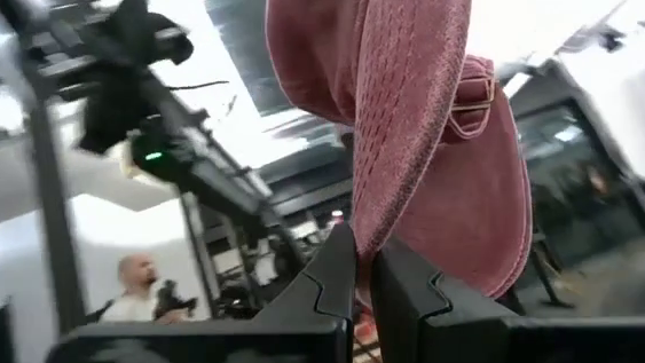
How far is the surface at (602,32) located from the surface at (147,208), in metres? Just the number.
4.82
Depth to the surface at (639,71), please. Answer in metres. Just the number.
3.56
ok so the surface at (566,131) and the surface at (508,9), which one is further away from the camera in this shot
surface at (566,131)
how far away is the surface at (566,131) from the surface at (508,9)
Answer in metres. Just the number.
1.73
